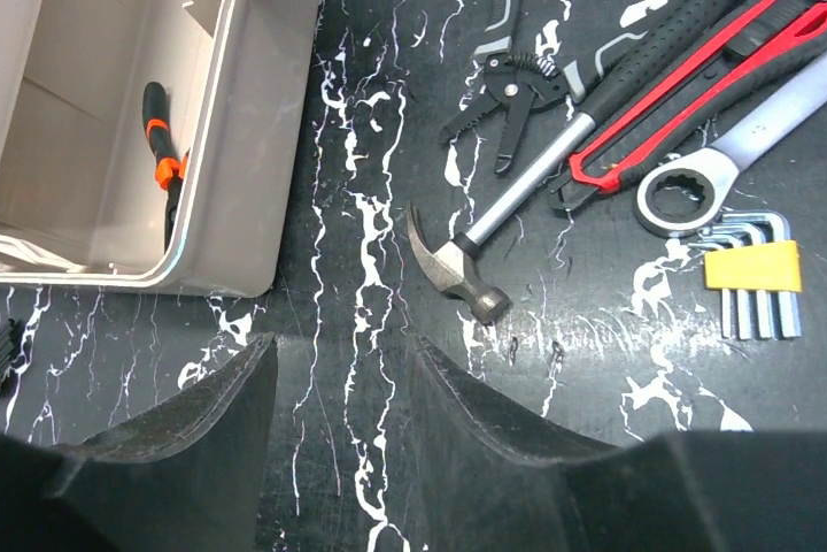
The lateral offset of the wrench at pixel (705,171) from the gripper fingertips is 17 cm to the right.
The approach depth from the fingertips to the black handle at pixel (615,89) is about 15 cm.
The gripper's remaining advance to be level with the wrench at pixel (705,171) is 11 cm.
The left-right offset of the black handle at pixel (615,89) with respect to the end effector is 14 cm to the right.
